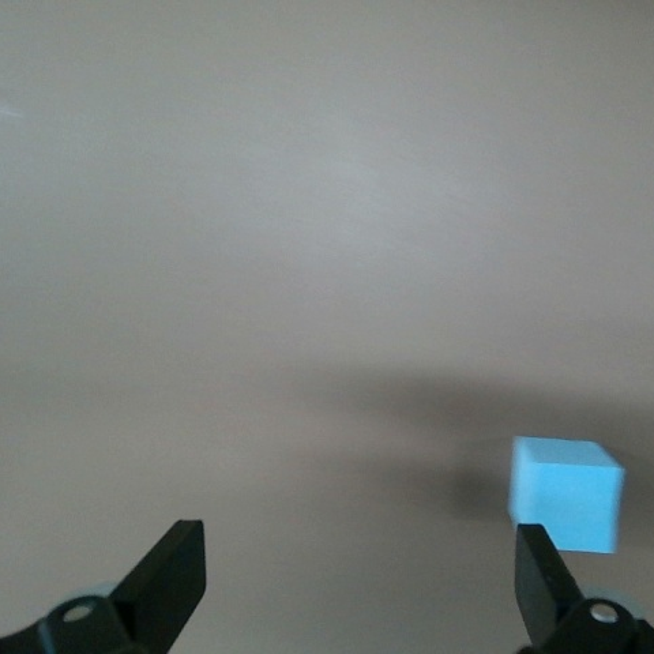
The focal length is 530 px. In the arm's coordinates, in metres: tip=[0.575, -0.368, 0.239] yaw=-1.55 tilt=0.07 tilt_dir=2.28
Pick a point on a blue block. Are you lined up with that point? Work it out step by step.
Blue block: at (564, 489)
Spot straight below the gripper: (399, 371)
Offset right in the picture ≈ 0.110 m
Offset up in the picture ≈ -0.065 m
Picture right, in the arm's axes = (cos(yaw), sin(yaw)) = (cos(-1.55), sin(-1.55)) = (0.021, -1.000)
Picture up, in the arm's axes = (-sin(yaw), cos(yaw)) = (1.000, 0.021)
Move = offset right · picture right + offset up · picture up = 0.110 · (0.021, -1.000) + (-0.065) · (1.000, 0.021) = (-0.063, -0.111) m
New position = tip + move = (0.575, -0.368) + (-0.063, -0.111) = (0.512, -0.479) m
Length of the move = √((-0.063)² + (-0.111)²) = 0.128 m
Lined up (within 0.02 m)? 0.128 ≥ 0.02, so no
